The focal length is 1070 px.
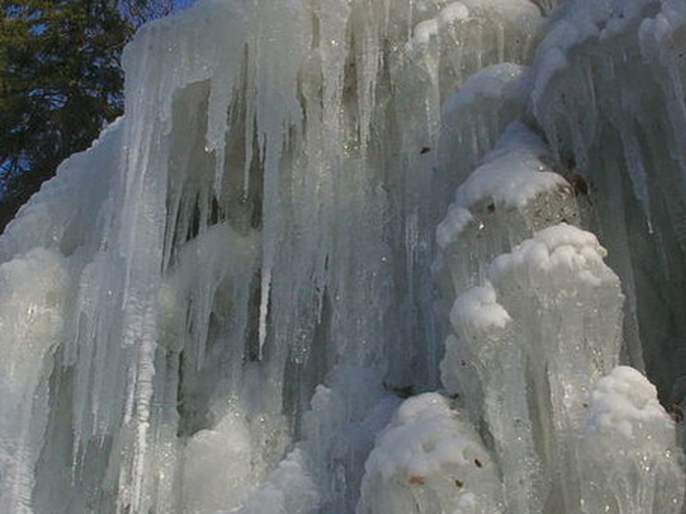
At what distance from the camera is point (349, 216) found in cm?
448

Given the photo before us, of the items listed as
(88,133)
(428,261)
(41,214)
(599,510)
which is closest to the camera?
(599,510)

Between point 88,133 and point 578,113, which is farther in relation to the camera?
point 88,133

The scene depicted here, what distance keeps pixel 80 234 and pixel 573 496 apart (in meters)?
3.11

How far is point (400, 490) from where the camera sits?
3077 millimetres

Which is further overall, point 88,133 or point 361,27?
point 88,133

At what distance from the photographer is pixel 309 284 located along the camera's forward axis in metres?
4.50

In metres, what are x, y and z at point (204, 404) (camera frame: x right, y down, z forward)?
(-0.64, 0.68, 4.90)

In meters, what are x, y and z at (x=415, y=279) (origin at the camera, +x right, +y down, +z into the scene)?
(0.29, 0.09, 4.29)

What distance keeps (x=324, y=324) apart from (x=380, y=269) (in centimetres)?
40

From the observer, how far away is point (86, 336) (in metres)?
4.72

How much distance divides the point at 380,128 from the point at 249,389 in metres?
1.29

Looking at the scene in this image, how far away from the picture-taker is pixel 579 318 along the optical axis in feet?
10.4

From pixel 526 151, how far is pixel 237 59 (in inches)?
62.8

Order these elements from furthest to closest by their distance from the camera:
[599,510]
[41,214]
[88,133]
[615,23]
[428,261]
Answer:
[88,133] > [41,214] > [428,261] > [615,23] > [599,510]

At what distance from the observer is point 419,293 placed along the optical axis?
14.1 ft

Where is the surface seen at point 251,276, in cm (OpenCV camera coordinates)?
(-42, 9, 492)

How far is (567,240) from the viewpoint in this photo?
3.23 meters

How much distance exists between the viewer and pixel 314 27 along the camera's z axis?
4.70 meters

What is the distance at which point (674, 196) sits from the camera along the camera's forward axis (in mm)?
3631

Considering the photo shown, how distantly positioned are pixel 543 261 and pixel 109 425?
225cm

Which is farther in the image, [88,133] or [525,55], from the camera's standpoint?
[88,133]
